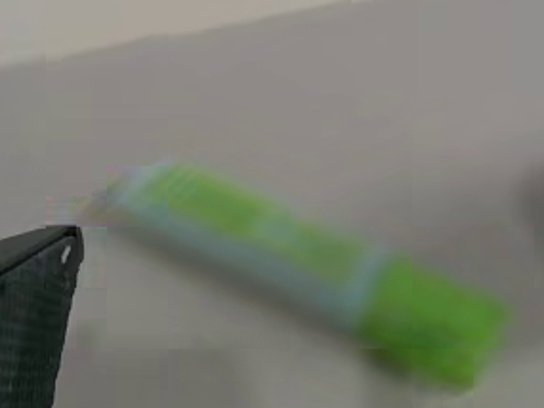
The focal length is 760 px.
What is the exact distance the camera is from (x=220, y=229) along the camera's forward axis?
22.0 centimetres

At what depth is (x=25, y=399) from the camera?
8.4 centimetres

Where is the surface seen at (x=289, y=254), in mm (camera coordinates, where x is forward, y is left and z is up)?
(215, -5, -14)

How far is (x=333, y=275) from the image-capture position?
210 millimetres

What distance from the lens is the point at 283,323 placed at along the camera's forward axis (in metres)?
0.205

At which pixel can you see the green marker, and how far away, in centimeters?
[310,271], 21.1 centimeters

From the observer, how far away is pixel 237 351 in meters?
0.197

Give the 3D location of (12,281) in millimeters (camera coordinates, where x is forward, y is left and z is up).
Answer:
(79, 27, -8)

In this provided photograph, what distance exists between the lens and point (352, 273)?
0.211 m

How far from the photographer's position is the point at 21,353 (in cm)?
8.2

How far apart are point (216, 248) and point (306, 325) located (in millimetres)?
34

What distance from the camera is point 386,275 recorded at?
0.693 ft
